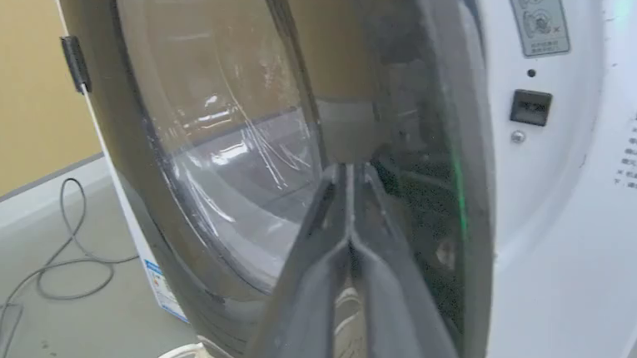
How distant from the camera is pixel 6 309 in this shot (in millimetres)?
799

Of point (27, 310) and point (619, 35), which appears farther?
point (27, 310)

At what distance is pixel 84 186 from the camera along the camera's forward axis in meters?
1.16

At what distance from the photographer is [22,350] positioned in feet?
2.36

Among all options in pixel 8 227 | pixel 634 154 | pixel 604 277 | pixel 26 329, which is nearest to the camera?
pixel 634 154

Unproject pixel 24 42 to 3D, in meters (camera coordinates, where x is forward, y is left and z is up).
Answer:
(0.927, 0.665, 0.308)

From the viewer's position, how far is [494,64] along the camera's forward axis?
251 mm

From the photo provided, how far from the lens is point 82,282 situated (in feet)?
2.78

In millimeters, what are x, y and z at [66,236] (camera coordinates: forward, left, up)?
(980, 583, -133)

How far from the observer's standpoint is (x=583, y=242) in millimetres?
258

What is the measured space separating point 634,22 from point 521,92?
0.07m

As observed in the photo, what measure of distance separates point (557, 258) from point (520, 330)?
0.08 meters

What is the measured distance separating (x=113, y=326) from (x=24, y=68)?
0.63 m

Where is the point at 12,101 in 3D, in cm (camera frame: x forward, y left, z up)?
(94.6, 69.9, 17.8)

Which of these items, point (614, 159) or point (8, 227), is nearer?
point (614, 159)

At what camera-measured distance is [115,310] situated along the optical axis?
0.78m

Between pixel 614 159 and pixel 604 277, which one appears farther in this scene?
pixel 604 277

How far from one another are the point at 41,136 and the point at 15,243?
25.8cm

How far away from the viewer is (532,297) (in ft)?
0.99

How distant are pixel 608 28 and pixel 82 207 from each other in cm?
117.2

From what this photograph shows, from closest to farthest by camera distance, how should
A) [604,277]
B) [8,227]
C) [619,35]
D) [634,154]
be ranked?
[619,35] → [634,154] → [604,277] → [8,227]

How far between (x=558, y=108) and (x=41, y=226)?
1143 mm

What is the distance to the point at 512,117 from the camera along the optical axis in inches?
10.27
